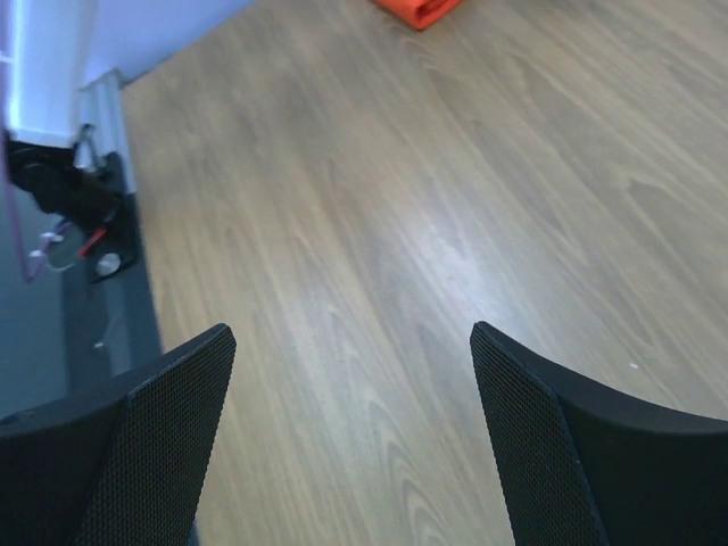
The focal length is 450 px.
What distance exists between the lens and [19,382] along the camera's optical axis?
515 millimetres

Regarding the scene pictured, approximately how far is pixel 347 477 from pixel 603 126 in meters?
0.376

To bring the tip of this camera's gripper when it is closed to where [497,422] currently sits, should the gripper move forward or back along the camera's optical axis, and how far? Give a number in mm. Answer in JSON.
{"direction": "back", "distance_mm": 27}

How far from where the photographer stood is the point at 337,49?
556 millimetres

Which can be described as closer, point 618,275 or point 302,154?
point 618,275

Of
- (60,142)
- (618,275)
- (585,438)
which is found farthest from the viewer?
(60,142)

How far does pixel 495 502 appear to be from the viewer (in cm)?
31.9

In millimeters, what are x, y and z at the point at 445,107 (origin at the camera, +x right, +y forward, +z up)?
(82, 467, 176)

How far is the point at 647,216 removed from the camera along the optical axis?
359 mm

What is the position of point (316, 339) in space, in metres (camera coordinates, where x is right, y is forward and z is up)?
(-0.046, 0.414, -0.058)

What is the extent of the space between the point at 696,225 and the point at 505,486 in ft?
1.087

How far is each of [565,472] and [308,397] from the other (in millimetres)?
335

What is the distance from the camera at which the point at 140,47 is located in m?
0.703

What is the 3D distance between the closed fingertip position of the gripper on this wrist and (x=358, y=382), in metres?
0.247

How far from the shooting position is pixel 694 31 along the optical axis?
0.407 m

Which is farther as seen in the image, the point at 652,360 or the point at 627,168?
the point at 627,168

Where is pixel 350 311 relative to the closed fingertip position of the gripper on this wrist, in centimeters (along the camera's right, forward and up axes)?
(-0.9, 26.5, -1.3)

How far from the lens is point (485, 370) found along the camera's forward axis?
135mm

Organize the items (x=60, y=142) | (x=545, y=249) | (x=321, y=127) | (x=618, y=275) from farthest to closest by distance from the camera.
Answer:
1. (x=321, y=127)
2. (x=60, y=142)
3. (x=545, y=249)
4. (x=618, y=275)

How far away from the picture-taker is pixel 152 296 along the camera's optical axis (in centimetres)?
50.1

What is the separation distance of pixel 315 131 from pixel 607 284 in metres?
0.344

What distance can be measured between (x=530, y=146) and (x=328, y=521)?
1.214ft

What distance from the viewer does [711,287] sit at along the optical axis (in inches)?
12.81

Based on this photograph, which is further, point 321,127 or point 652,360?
point 321,127

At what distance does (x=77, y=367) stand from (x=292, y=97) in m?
0.399

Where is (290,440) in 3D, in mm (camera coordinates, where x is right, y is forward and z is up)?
(-65, 386, -141)

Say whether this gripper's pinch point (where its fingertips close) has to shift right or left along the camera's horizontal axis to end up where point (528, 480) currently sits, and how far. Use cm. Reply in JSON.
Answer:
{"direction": "right", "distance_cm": 4.1}
